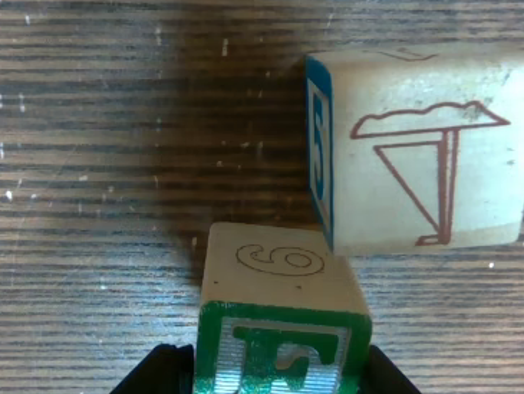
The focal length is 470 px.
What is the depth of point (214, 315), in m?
0.080
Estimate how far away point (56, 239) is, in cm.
10.6
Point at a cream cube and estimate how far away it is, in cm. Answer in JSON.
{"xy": [424, 111], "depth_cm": 6.6}
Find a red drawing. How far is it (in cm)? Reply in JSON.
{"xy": [376, 125], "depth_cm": 6.7}
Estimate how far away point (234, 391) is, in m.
0.084
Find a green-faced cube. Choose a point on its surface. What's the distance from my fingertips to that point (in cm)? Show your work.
Where the fingertips would meet: pixel (250, 371), depth: about 9.5 cm
Green-faced cube: pixel (284, 334), depth: about 8.1 cm
Ahead = object depth - fingertip depth = 8.1 - 9.5 = -1.4 cm
Right of the fingertips: about 0.6 cm
Down from the fingertips: about -1.2 cm
Distance = sqrt(ahead^2 + right^2 + down^2) = sqrt((-1.4)^2 + 0.6^2 + (-1.2)^2) = 1.9 cm
